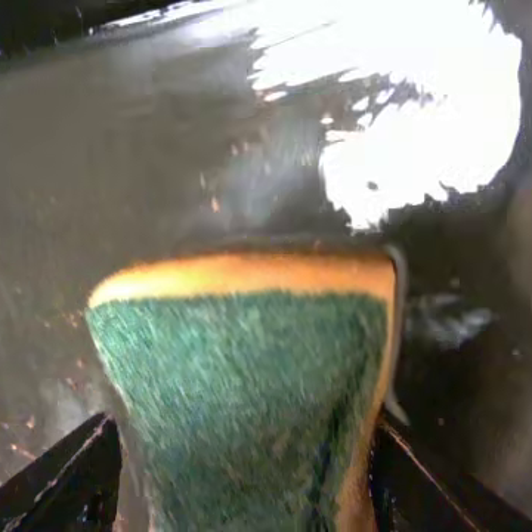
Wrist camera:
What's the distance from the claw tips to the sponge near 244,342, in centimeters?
2.6 centimeters

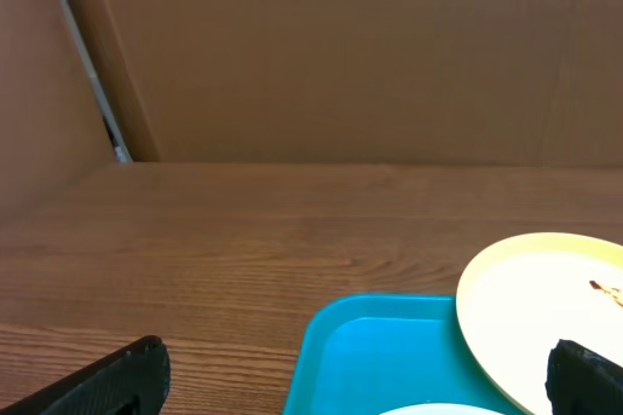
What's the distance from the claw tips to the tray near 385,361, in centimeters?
20.2 centimeters

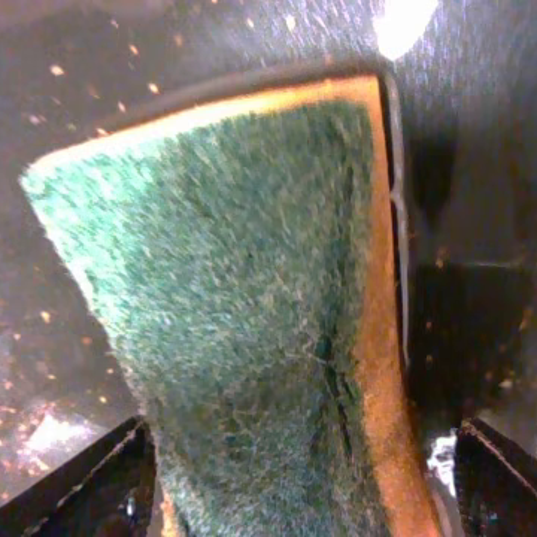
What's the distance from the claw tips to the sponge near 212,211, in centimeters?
5.5 centimeters

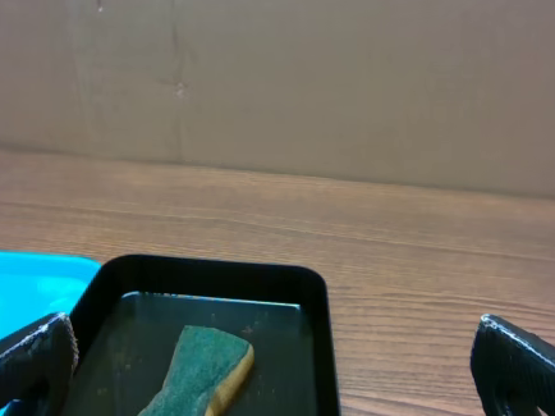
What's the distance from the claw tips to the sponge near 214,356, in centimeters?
20.7 centimeters

